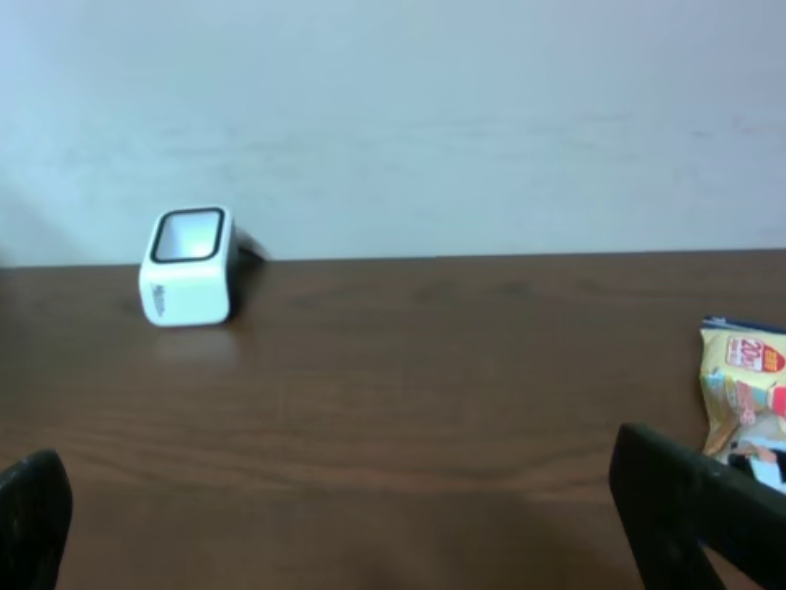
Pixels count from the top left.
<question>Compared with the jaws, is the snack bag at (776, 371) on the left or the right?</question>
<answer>right</answer>
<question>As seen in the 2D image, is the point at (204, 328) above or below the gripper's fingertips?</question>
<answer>above</answer>
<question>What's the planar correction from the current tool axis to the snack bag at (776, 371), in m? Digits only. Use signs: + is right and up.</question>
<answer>(0.312, -0.130)</answer>
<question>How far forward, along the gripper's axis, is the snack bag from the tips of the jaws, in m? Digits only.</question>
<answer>0.241</answer>
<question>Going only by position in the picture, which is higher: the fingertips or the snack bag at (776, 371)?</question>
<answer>the snack bag at (776, 371)</answer>
